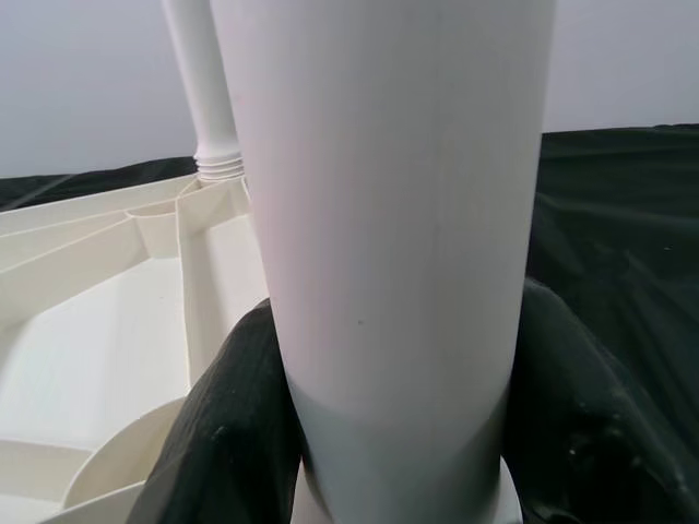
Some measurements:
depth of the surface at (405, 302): 0.054 m
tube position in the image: (392, 218)
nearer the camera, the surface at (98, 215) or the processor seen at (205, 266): processor not found
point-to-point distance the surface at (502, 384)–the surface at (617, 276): 0.335 m
